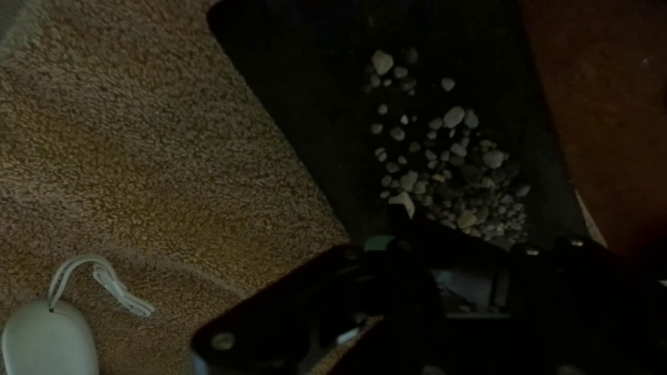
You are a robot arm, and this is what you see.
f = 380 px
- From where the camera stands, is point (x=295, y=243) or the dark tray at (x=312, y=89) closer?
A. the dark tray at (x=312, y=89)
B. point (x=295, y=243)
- A. the dark tray at (x=312, y=89)
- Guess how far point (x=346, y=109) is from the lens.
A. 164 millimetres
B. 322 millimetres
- A. 164 millimetres
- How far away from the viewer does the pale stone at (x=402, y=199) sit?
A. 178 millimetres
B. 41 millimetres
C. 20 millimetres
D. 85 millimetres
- A. 178 millimetres
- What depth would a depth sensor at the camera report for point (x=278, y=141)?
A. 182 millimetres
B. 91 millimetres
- A. 182 millimetres
